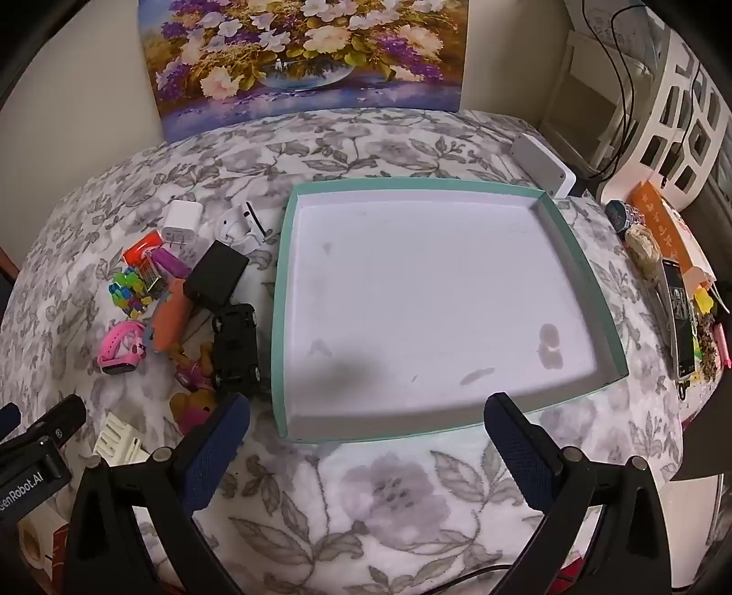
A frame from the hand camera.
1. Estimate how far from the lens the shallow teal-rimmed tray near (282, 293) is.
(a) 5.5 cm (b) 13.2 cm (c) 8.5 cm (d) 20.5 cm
d
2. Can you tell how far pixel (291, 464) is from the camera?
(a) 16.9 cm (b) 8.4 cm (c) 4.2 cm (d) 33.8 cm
a
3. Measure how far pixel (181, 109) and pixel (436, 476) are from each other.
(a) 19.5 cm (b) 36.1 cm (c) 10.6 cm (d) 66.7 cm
d
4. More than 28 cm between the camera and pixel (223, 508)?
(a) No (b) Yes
a
